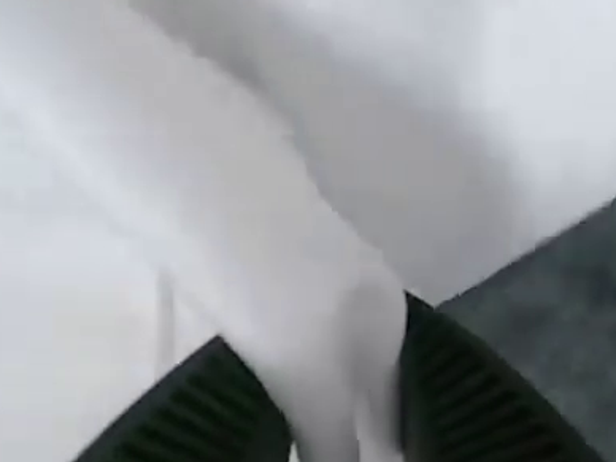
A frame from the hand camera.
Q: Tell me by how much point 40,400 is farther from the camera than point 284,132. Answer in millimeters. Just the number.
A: 37
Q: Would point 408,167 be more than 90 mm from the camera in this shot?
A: Yes
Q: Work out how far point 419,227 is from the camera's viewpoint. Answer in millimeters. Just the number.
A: 130
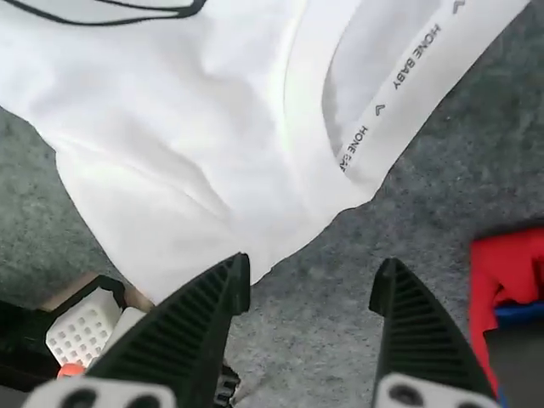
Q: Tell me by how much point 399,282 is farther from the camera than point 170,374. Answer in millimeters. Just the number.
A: 30
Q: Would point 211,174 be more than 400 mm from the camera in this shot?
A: No
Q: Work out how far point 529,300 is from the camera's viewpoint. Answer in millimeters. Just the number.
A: 202
